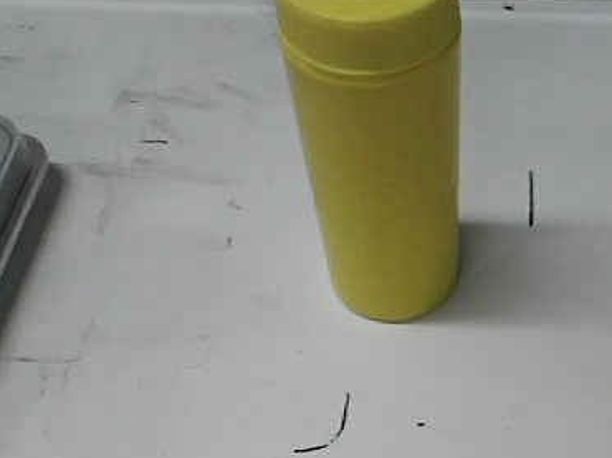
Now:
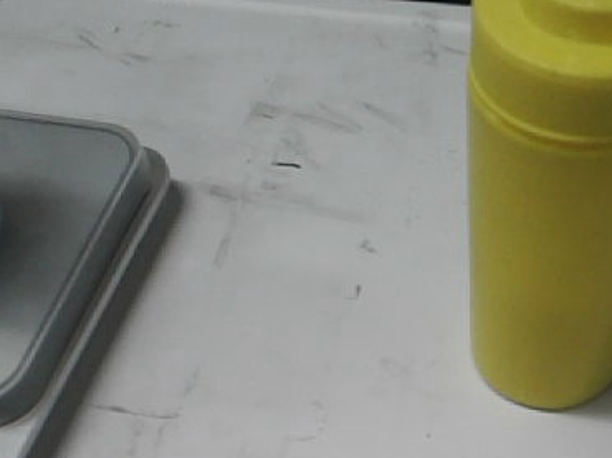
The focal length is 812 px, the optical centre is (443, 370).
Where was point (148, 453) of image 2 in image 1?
[55, 393]
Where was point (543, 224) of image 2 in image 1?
[355, 148]
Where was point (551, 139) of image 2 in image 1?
[346, 76]
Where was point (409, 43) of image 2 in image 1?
[256, 29]
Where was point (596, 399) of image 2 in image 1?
[437, 309]
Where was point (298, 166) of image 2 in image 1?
[165, 142]
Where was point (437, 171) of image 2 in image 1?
[290, 136]
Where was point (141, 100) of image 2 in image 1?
[14, 95]
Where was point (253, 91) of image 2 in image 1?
[118, 80]
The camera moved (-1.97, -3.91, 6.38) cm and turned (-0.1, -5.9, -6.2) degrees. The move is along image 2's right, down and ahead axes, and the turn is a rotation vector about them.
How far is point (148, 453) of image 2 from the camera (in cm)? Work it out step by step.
In image 1: (55, 393)
Lens distortion: small
Corrected for the turn = (55, 393) rotated by (0.1, 5.9, 6.2) degrees = (153, 355)
Disparity in y = 355 - 453 = -98 px
Pixels from centre = 355 - 370 = -15 px
Depth = (focal length × move down - pixels from centre × move ahead) / disparity = (812 × (-3.91) - (-15) × 6.38) / (-98) = (-3174.92 - (-95.7)) / (-98) = -3079.22 / (-98) = 31.4 cm
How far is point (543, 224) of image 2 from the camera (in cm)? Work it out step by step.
In image 1: (355, 148)
Lens distortion: small
Corrected for the turn = (355, 148) rotated by (0.1, 5.9, 6.2) degrees = (463, 144)
Disparity in x = 463 - 543 = -80 px
Pixels from centre = 463 - 443 = 20 px
Depth = (focal length × move right - pixels from centre × move ahead) / disparity = (812 × (-1.97) - 20 × 6.38) / (-80) = (-1599.64 - 127.6) / (-80) = -1727.24 / (-80) = 21.6 cm
